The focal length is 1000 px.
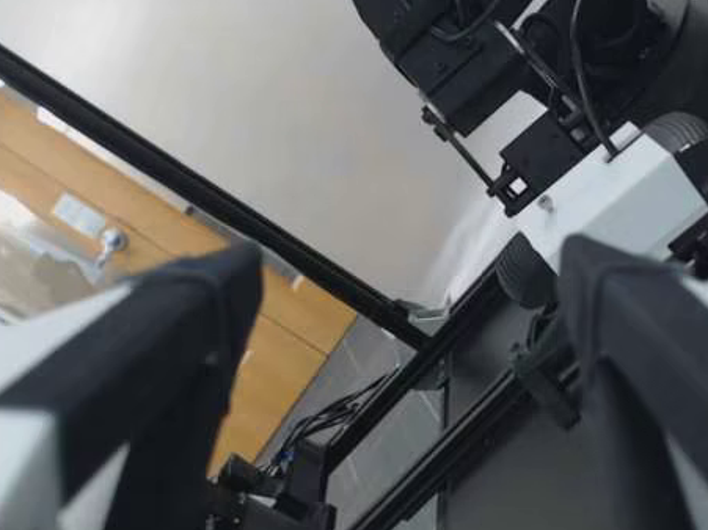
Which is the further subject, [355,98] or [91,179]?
[91,179]

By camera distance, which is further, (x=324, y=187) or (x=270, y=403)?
(x=270, y=403)

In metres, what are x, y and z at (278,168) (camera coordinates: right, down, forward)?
(-0.067, -0.087, 0.900)

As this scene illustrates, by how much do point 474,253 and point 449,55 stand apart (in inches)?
18.79

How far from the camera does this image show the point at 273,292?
4.054 m

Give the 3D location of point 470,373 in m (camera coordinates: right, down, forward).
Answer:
(0.096, 0.091, 0.828)

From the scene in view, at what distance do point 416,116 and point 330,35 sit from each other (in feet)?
0.353

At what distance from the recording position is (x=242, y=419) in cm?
413.5

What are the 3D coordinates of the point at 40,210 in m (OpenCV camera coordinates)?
(-1.197, -0.207, 3.843)

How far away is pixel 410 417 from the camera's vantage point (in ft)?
2.956

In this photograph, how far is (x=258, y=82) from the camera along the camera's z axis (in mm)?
883

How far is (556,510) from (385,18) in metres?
0.304

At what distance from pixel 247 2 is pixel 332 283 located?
25.5 cm

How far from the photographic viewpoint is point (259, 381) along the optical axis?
4.117 meters

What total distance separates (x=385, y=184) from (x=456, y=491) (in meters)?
0.311

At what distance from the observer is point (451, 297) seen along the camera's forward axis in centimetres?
94.2

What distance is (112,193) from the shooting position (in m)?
3.863

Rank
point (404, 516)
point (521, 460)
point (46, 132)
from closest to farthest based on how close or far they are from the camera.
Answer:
point (521, 460) → point (404, 516) → point (46, 132)

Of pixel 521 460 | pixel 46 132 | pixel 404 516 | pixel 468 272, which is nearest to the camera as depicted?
pixel 521 460

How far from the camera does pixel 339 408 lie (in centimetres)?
101.1

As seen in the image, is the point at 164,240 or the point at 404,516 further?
the point at 164,240

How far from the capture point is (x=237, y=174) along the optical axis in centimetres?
89.4

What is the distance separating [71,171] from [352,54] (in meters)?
3.134
